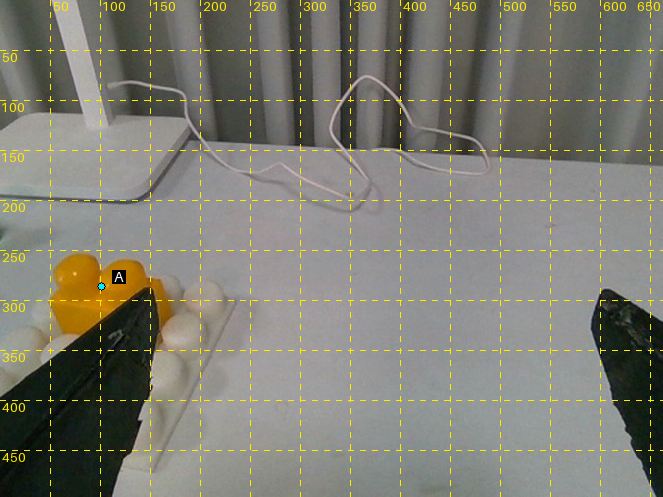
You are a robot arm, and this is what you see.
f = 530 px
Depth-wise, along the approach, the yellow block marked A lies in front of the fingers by 0.159 m.
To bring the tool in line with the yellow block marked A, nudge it left.
